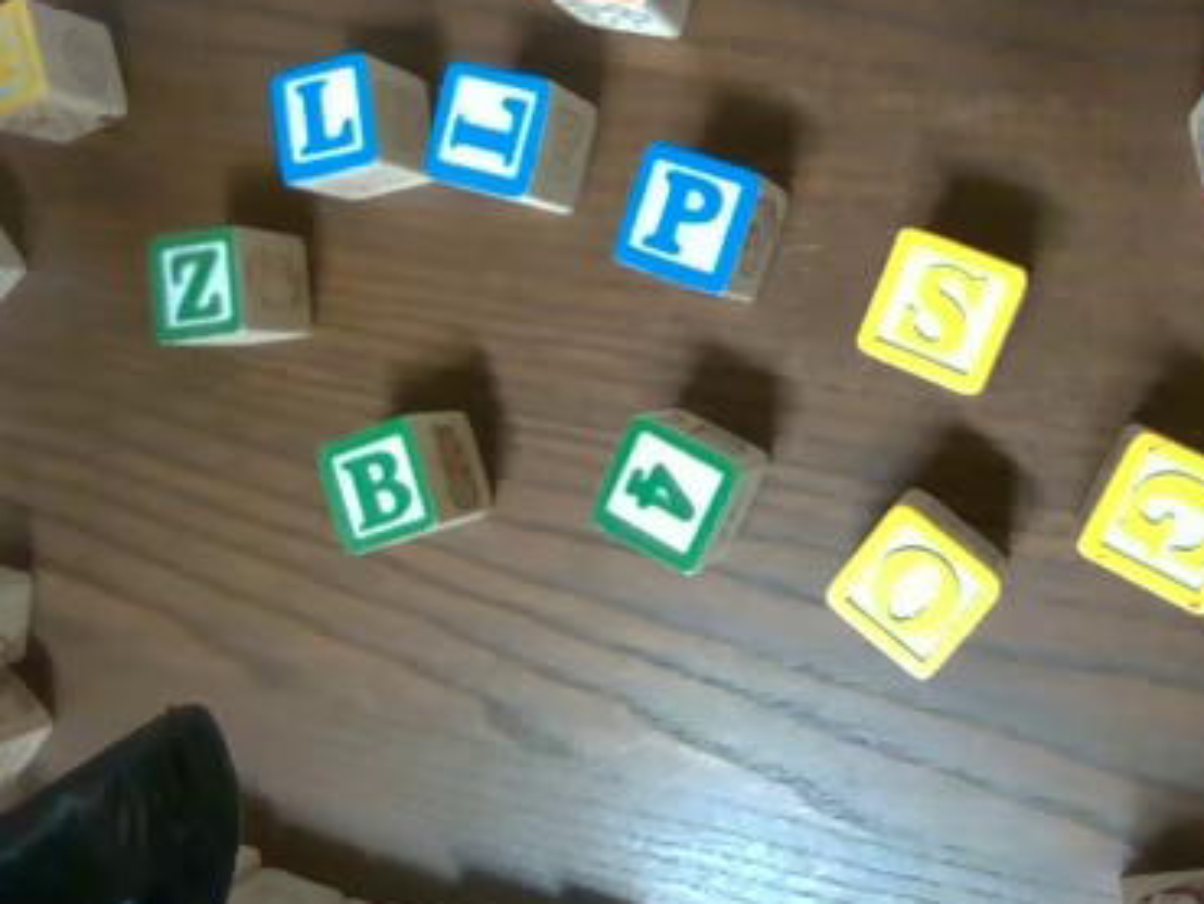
camera to the yellowish cube at (915, 585) distance pls
Answer:
Around 24 centimeters
Edge to edge, how wide is the yellowish cube at (915, 585)?
Answer:
Around 3 centimeters
Depth to the green-framed cube at (690, 468), please.
Answer:
Around 25 centimeters
